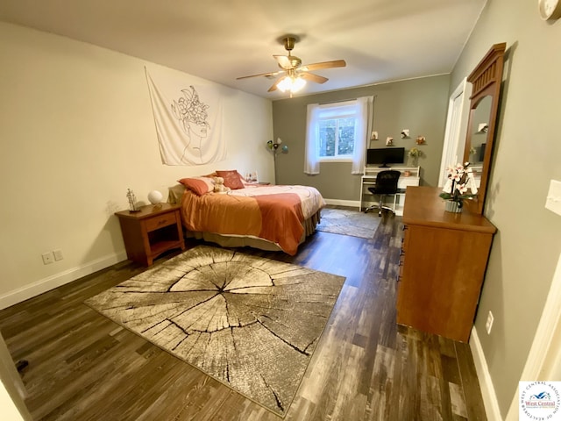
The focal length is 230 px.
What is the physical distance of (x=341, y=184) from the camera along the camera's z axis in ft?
17.2

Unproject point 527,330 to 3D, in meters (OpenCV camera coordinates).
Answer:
(0.98, 0.48, 0.90)

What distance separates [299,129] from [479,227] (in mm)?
4589

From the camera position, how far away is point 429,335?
5.33 ft

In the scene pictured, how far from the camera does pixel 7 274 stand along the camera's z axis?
2.08 metres

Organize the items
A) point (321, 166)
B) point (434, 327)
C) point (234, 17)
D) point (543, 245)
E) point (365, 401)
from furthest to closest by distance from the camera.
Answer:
point (321, 166), point (234, 17), point (434, 327), point (365, 401), point (543, 245)

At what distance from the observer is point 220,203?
3084 mm

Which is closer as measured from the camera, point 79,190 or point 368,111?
point 79,190

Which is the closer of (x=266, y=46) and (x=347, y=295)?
(x=347, y=295)

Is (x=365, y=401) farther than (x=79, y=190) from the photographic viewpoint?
No

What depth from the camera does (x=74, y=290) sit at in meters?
2.30

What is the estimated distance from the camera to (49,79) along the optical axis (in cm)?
222

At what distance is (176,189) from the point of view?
11.4 feet

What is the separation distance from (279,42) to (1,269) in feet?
11.5

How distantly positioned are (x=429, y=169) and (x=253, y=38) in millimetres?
3802

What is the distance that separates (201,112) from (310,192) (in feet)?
7.38

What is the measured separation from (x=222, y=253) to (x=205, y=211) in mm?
613

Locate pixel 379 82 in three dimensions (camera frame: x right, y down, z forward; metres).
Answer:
(1.88, -2.44, 4.35)

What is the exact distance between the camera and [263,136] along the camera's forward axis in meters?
5.40

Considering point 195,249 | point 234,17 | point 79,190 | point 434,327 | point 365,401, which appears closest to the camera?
point 365,401

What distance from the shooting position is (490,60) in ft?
4.88

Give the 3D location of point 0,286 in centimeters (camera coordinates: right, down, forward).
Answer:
(-253, 68, 205)

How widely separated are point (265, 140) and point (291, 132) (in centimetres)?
67
